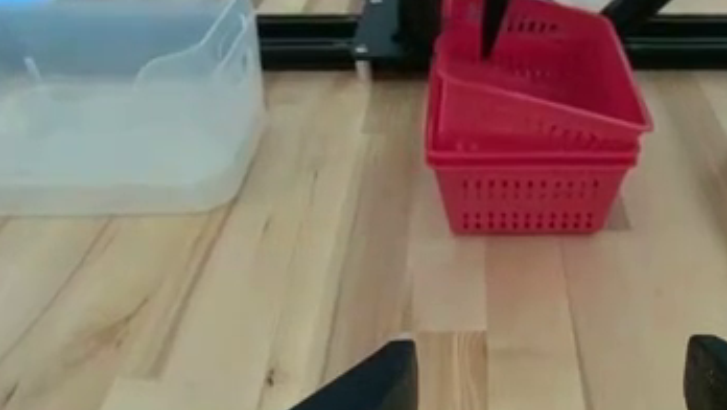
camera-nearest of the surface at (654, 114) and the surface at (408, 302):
surface at (408, 302)
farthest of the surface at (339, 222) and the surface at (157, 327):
surface at (339, 222)
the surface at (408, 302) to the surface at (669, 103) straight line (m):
0.286
